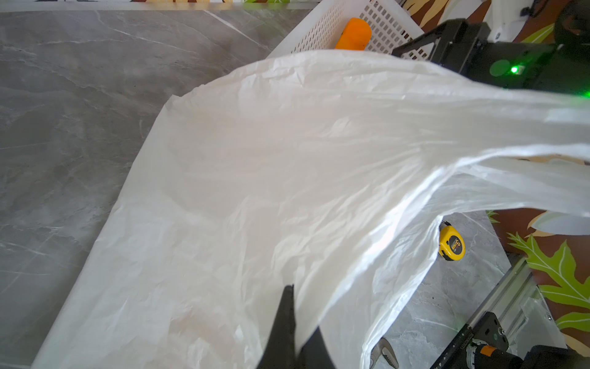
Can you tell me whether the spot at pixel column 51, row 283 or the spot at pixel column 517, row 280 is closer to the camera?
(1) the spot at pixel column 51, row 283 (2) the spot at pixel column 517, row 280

(1) the spot at pixel column 51, row 283

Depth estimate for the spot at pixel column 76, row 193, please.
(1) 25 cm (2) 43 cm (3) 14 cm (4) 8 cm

(1) 25 cm

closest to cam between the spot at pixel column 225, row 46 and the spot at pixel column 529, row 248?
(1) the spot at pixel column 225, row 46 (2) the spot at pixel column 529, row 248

(1) the spot at pixel column 225, row 46

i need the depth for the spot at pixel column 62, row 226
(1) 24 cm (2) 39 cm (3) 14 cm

(1) 24 cm

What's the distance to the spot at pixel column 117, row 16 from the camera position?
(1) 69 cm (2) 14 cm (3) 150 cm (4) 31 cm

(4) 31 cm

